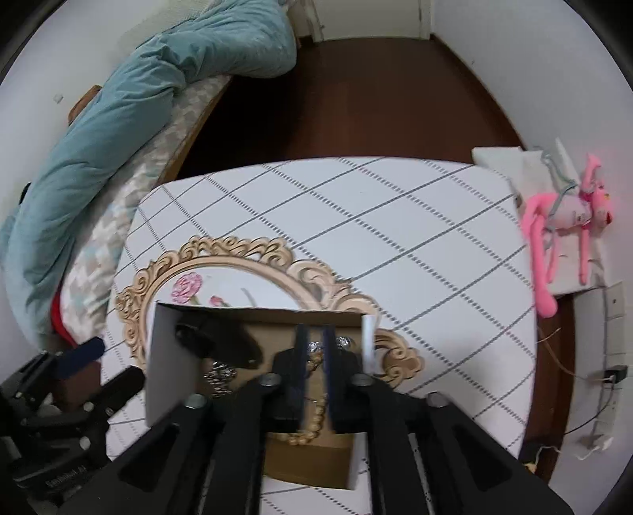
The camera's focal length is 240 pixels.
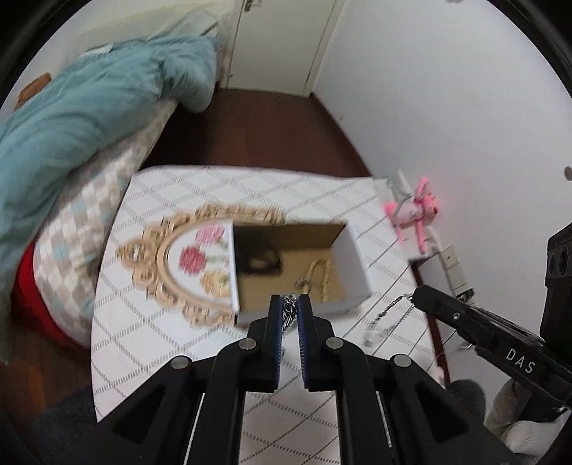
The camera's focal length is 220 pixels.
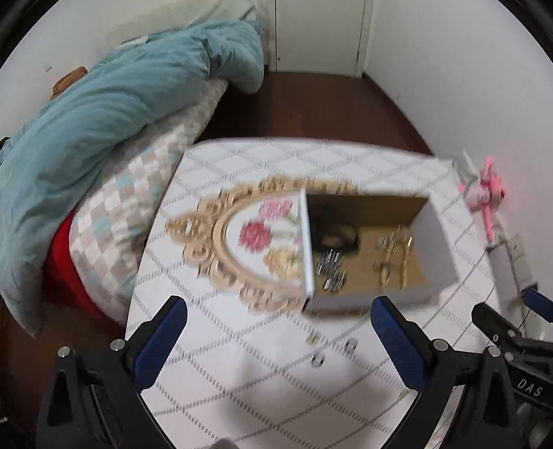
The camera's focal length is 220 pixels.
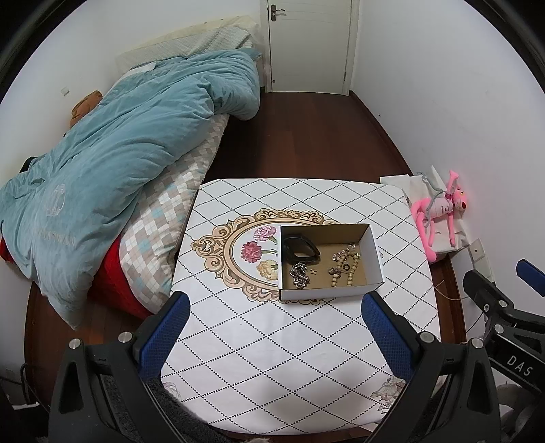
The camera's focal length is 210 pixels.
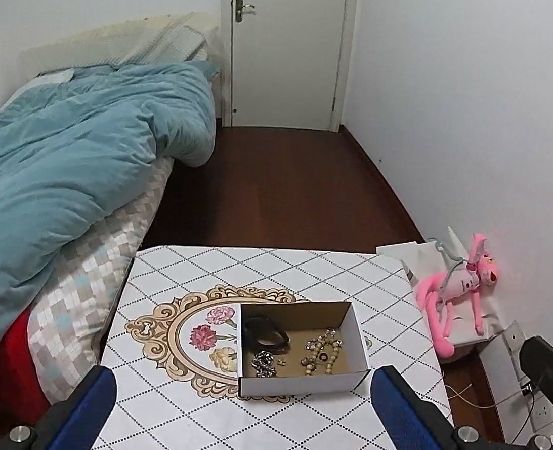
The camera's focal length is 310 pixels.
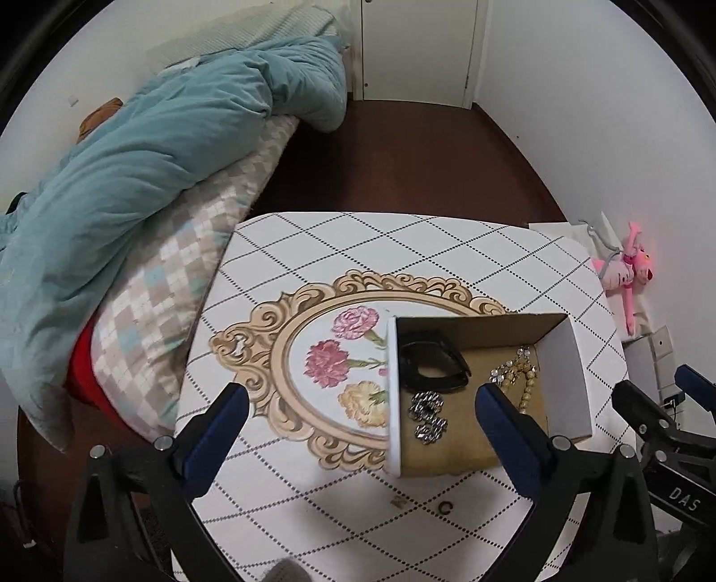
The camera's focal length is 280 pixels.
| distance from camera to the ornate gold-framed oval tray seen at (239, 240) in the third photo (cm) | 29 |
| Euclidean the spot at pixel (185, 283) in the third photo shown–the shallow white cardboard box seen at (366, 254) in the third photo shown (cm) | 24 |
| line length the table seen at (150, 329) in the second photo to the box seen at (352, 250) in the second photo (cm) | 31 |
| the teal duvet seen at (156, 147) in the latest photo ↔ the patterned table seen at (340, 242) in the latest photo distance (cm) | 30 |
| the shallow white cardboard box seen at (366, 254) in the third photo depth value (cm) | 27 |
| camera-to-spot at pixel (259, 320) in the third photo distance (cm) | 23 |
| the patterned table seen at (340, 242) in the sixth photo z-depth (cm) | 34 |
